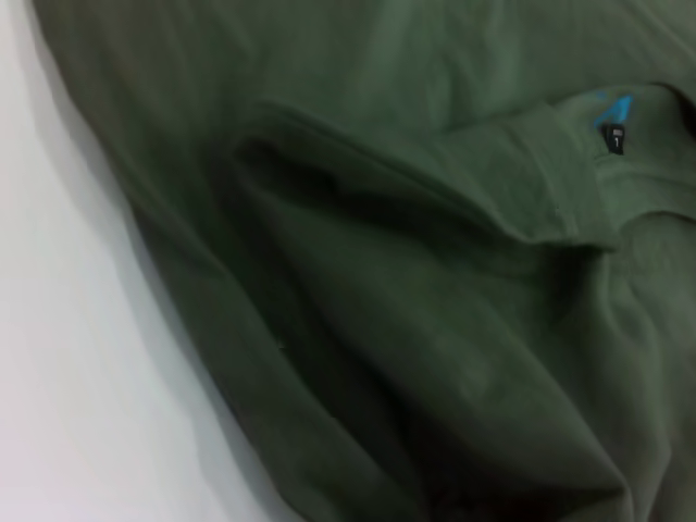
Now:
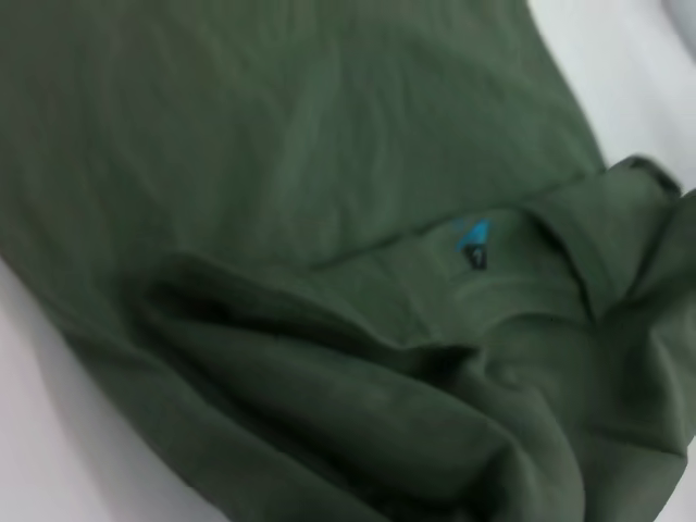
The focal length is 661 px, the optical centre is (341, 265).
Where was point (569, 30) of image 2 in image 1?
out of view
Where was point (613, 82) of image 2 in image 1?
out of view
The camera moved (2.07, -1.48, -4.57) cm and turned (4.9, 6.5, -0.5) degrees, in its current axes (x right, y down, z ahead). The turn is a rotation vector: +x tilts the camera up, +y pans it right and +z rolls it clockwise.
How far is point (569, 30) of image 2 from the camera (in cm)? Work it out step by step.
Match in image 1: out of view, so can't triangulate
Estimated depth ≈ 64.9 cm
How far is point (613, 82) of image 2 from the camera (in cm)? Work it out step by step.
Match in image 1: out of view, so can't triangulate
Estimated depth ≈ 66.4 cm
